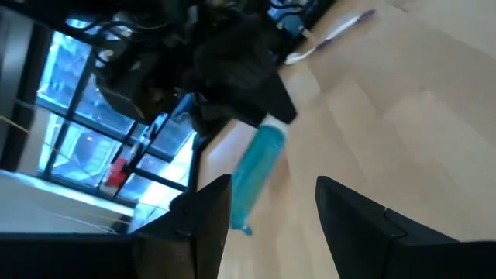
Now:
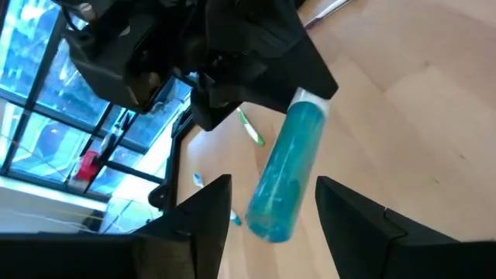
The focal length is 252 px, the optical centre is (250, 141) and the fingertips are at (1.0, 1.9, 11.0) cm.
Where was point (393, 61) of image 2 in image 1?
[391, 84]
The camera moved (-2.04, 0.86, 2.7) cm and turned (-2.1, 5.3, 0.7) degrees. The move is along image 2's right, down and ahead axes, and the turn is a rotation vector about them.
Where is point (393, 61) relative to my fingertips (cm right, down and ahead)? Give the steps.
Match in image 1: (391, 84)
Lens distortion: small
Corrected for the turn = (391, 84) rotated by (2.1, -5.3, -0.7) degrees = (362, 76)
Disparity in x = 362 - 393 = -31 px
Pixels from centre = 362 - 250 = 112 px
Depth = (focal length * move right - pixels from centre * move ahead) / disparity = (252 * (-2.04) - 112 * 2.7) / (-31) = (-514.08 - 302.4) / (-31) = -816.48 / (-31) = 26.3 cm
Right of the camera ~ 15.1 cm
Down from the camera ~ -8.5 cm
From the fingertips = (right, down, depth) - fingertips = (15.1, -8.5, 26.3) - (1.0, 1.9, 11.0) = (14.1, -10.4, 15.3) cm
Would closing now pinch that exact spot? no
